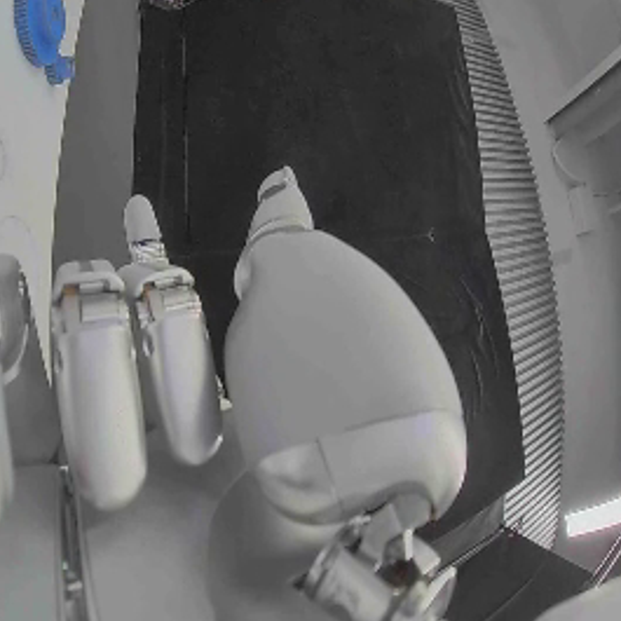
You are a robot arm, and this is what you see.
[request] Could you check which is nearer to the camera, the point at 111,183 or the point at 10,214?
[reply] point at 10,214
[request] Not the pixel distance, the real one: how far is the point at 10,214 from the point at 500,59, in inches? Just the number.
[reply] 82.1
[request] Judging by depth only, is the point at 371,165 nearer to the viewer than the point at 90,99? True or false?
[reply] false
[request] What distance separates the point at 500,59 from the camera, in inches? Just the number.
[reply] 55.3
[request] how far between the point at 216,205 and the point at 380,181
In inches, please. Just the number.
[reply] 22.4
